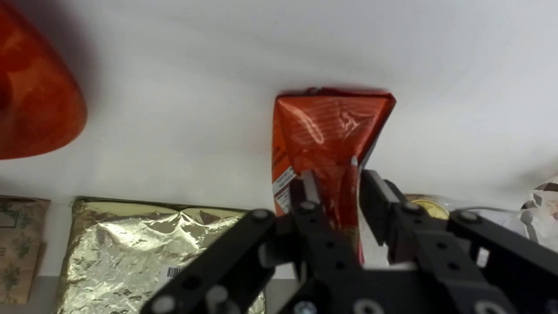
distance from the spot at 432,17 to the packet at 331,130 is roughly 7.0 cm
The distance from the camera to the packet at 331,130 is 17.6 cm.
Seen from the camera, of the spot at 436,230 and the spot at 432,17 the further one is the spot at 432,17.
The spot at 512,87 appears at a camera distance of 18.8 cm.
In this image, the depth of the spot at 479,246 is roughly 11.4 cm.
